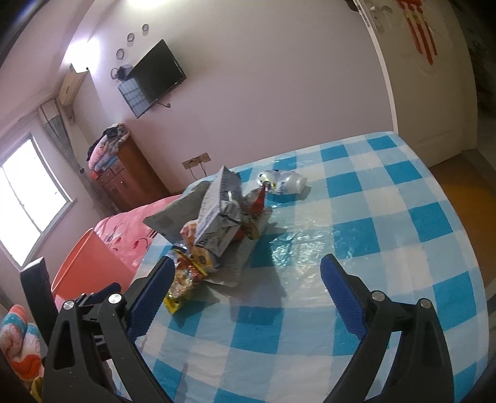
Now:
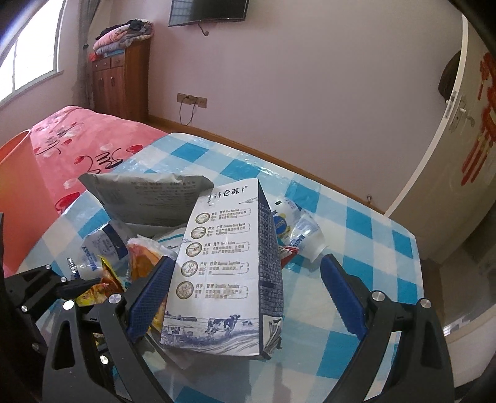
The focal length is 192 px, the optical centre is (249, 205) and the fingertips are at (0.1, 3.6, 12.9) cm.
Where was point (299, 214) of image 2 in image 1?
[278, 173]
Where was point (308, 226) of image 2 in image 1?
[287, 175]
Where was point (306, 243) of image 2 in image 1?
[288, 185]
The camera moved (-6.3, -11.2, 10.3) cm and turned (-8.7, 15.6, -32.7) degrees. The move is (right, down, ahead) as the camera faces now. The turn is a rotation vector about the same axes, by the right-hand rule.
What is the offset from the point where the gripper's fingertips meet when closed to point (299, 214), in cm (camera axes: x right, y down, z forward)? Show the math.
Same point in image 1: (278, 173)
Lens distortion: small
With the camera's turn undone = (278, 173) rotated by (8.7, -15.6, 32.7) degrees = (249, 151)
Shift in y = 151 - 214 = -63 px
Pixels from centre = 151 - 205 = -54 px
Depth = (focal length * move down - pixels from centre * move ahead) / shift = (192 * (-11.2) - (-54) * 10.3) / (-63) = (-2150.4 - (-556.2)) / (-63) = -1594.2 / (-63) = 25.3 cm
Right of the camera ~ 6.7 cm
Down from the camera ~ 1.1 cm
Offset = (right, down, depth) - fingertips = (6.7, 1.1, 25.3) - (0.1, 3.6, 12.9) = (6.6, -2.5, 12.4) cm
Between the fingers? no
